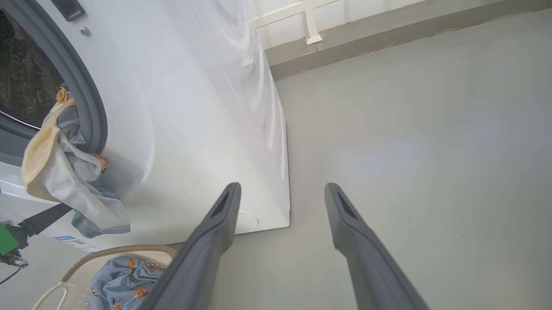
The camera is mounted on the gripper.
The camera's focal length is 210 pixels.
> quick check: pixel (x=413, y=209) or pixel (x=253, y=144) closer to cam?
Pixel (x=253, y=144).
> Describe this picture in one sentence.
A dark two-fingered gripper is in front of a white front-loading machine with clothes hanging out of its round opening, above a grey floor with a basket of clothing at the lower left.
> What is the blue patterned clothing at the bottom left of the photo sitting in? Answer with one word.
Basket
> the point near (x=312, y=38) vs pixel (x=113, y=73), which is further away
The point near (x=312, y=38).
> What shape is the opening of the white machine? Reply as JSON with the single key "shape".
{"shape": "round"}
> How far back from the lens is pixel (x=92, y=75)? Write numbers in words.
Twenty-one centimetres.
